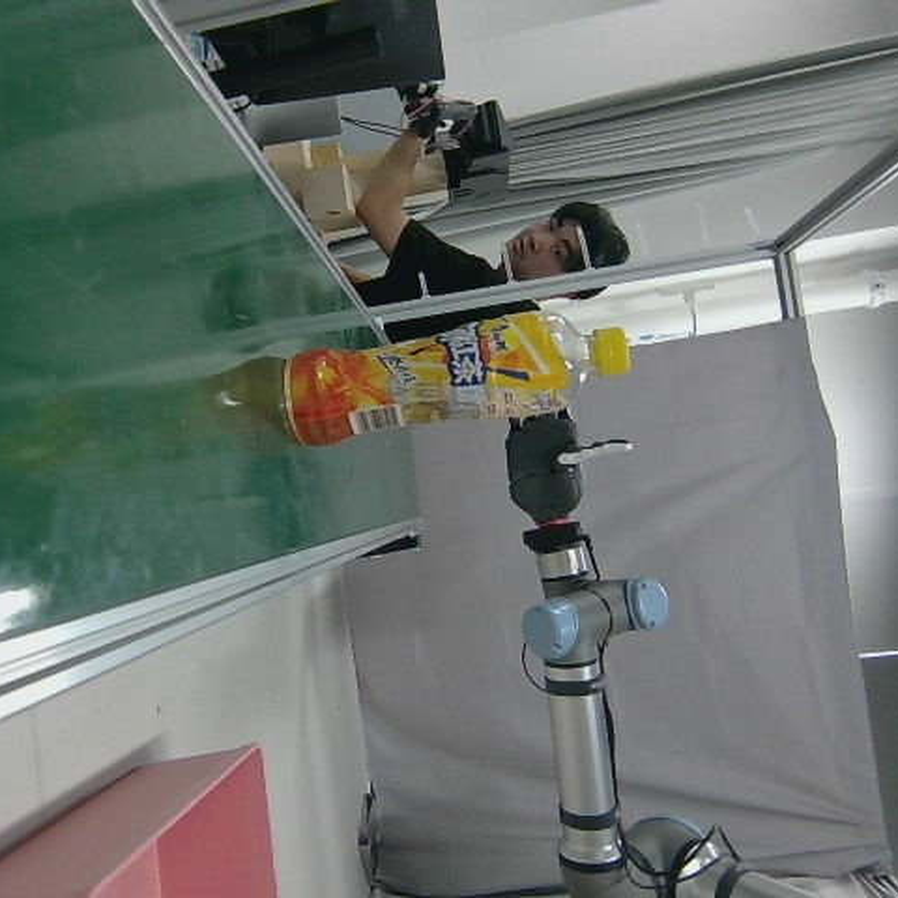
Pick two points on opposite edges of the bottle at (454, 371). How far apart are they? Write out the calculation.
Actual span ≈ 5.9 cm
Edge pixels: (448, 332), (462, 417)
Span in pixels = √((462 − 448)² + (417 − 332)²) = 86 px
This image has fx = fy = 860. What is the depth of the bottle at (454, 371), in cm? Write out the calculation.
Distance from the camera = focal length × actual span / span in pixels = 860 × 5.9 / 86 = 59.0 cm
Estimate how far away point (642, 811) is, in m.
1.564
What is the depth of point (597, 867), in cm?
114.1
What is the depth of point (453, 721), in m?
1.664
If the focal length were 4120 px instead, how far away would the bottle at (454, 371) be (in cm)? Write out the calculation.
Distance from the camera = focal length × actual span / span in pixels = 4120 × 5.9 / 86 = 282.7 cm
